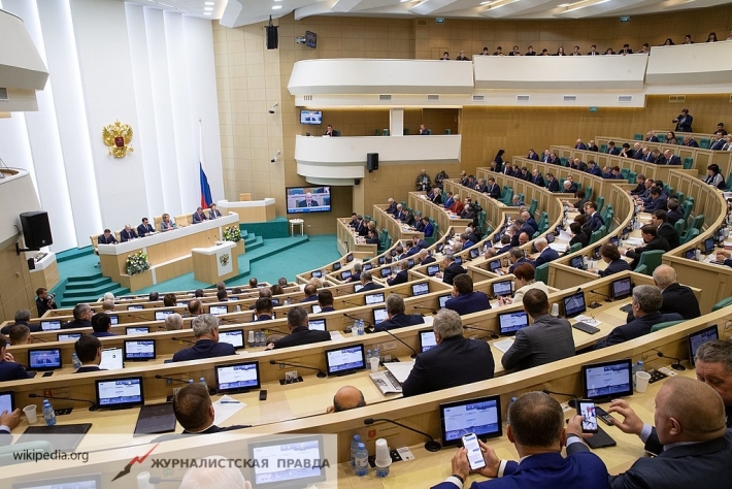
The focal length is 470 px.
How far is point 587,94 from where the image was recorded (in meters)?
16.4

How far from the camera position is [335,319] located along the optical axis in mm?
5191

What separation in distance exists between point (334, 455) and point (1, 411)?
2.66m

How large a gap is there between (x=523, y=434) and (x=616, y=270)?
15.0 ft

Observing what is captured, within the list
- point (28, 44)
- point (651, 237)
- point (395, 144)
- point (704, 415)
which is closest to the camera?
point (704, 415)

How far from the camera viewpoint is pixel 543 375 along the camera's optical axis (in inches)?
117

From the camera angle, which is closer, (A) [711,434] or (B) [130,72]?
(A) [711,434]

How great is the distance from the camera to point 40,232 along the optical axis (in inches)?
337

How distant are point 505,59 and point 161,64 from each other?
11686 mm

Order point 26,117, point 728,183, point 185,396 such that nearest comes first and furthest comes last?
point 185,396, point 728,183, point 26,117

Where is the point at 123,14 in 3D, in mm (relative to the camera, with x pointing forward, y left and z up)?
(14516, 7439, 7028)

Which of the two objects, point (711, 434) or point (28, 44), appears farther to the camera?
point (28, 44)

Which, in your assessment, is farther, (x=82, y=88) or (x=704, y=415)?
(x=82, y=88)

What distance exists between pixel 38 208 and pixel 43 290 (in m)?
1.65

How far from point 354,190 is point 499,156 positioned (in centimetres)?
529

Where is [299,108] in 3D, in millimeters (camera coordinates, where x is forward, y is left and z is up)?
(17047, 2393, 4878)

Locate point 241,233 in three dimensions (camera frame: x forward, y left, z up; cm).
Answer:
(1622, 425, 37)

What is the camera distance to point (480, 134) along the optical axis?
17594mm

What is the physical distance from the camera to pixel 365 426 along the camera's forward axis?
2.56m

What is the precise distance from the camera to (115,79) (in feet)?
47.9

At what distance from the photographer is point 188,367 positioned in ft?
12.3

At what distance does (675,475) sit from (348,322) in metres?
3.67

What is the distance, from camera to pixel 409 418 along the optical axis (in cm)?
269
